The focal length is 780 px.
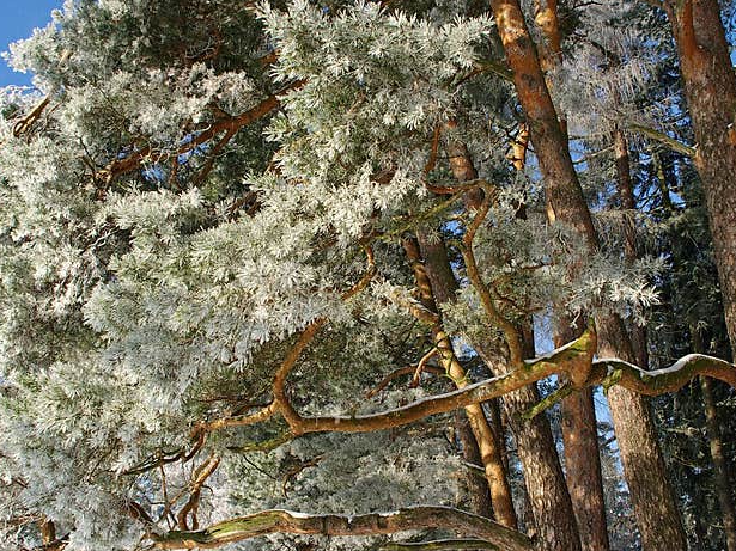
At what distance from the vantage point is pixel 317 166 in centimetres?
333

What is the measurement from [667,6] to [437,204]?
80.0 inches

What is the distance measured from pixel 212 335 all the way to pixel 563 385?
6.62 ft

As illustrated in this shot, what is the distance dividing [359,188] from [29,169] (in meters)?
2.48

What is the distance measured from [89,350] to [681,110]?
7.95 m

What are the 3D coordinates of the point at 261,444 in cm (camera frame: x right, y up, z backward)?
(-61, -96, -439)

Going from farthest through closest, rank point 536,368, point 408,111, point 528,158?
1. point 528,158
2. point 536,368
3. point 408,111

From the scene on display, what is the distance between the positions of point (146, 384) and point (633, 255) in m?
3.67

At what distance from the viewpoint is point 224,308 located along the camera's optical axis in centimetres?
336

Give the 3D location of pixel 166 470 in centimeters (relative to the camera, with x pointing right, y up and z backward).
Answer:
(-166, -161, -633)

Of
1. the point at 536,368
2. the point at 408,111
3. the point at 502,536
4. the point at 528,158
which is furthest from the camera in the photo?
the point at 528,158

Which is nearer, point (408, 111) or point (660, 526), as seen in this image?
point (408, 111)

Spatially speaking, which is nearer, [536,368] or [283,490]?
[536,368]

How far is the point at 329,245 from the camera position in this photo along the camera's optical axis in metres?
3.43

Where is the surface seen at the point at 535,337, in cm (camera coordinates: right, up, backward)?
(136, -51, -640)

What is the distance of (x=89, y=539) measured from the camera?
3853 millimetres

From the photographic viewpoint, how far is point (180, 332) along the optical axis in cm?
343

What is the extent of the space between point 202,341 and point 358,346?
2609mm

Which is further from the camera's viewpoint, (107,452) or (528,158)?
(528,158)

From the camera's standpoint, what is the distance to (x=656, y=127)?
6.79 metres

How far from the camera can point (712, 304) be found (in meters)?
9.88

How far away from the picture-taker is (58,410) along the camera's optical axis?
3.71 metres

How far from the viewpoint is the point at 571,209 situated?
15.9ft
